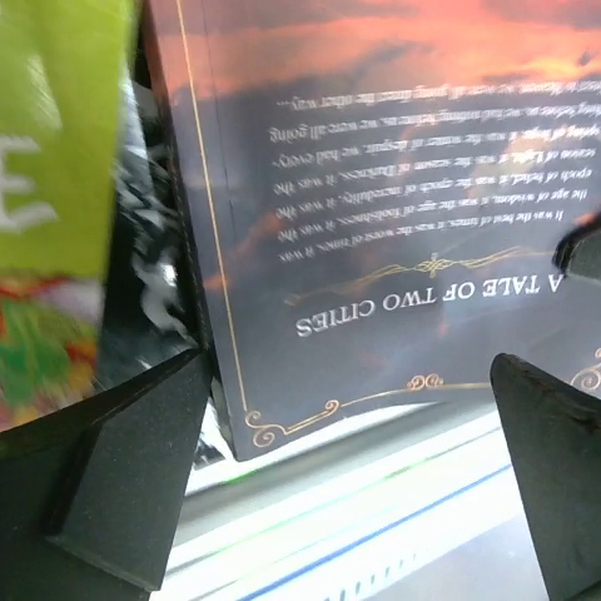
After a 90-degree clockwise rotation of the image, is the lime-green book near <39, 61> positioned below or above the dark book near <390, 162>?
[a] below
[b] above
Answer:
[b]
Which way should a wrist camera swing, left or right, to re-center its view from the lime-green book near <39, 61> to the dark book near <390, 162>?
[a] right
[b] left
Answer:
[a]
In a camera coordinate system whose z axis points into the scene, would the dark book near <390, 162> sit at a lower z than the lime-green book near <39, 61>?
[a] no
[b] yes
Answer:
[a]
